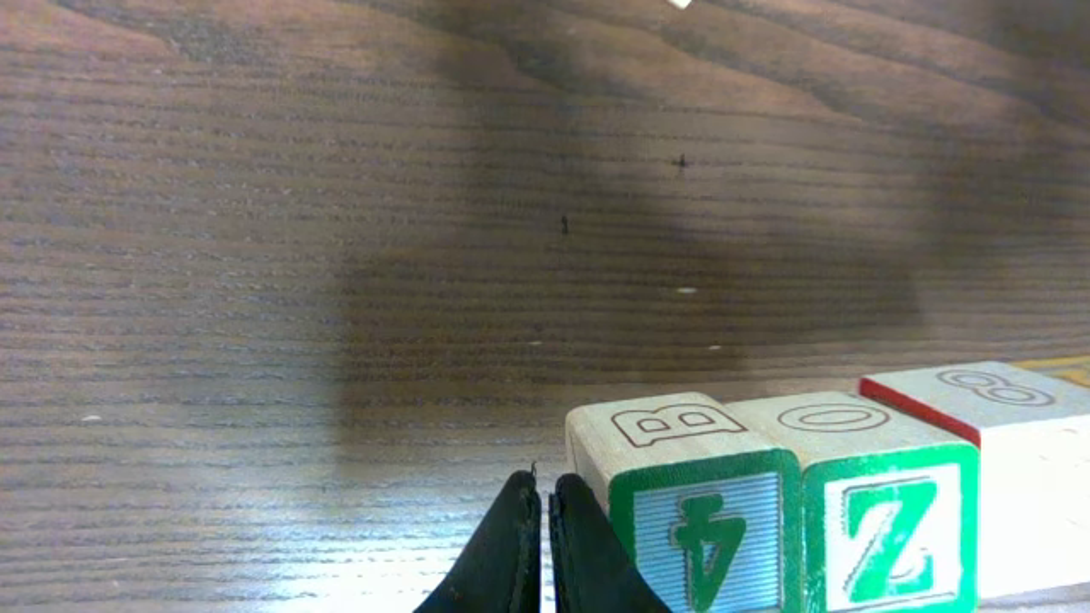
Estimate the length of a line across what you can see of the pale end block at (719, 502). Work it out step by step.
Physical size ≈ 2.9 cm
Endpoints: (600, 502), (797, 502)
Size in the image = 797 - 600 = 197 px
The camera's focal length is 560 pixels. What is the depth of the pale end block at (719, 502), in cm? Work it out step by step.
Distance from the camera = focal length · physical size / size in the image = 560 · 2.9 / 197 = 8.2 cm
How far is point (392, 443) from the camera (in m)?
0.134
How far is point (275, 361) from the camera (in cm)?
12.9
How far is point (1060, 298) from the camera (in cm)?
18.0
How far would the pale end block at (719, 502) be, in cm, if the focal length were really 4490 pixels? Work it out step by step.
Distance from the camera = focal length · physical size / size in the image = 4490 · 2.9 / 197 = 66.1 cm
